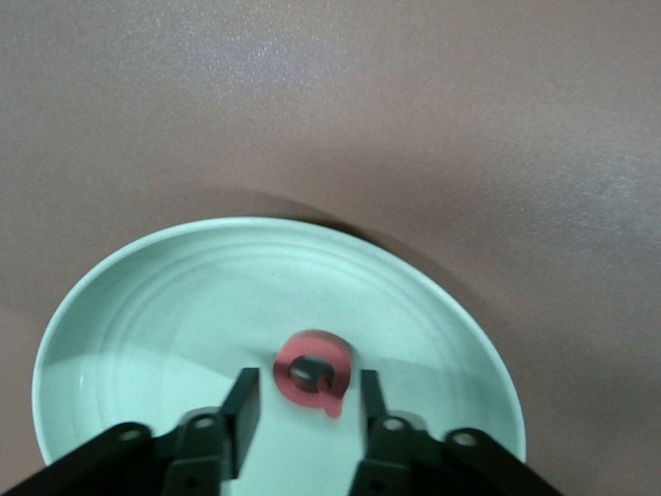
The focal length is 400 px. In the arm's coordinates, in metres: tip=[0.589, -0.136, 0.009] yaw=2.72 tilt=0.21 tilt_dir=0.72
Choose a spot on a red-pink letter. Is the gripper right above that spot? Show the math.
Red-pink letter: at (313, 370)
Where the gripper would land: (309, 400)
Offset right in the image ≈ 0.001 m
Offset up in the image ≈ 0.012 m
Image right, in the arm's axes = (cos(yaw), sin(yaw)) = (cos(2.72), sin(2.72)) = (-0.912, 0.409)
Image up, in the arm's axes = (-sin(yaw), cos(yaw)) = (-0.409, -0.912)
Move = offset right × image right + offset up × image up = 0.001 × (-0.912, 0.409) + 0.012 × (-0.409, -0.912) = (-0.006, -0.011) m
New position = tip + move = (0.589, -0.136) + (-0.006, -0.011) = (0.583, -0.147) m
Distance to move = √((-0.006)² + (-0.011)²) = 0.013 m
Lined up (within 0.02 m)? 0.013 < 0.02, so yes
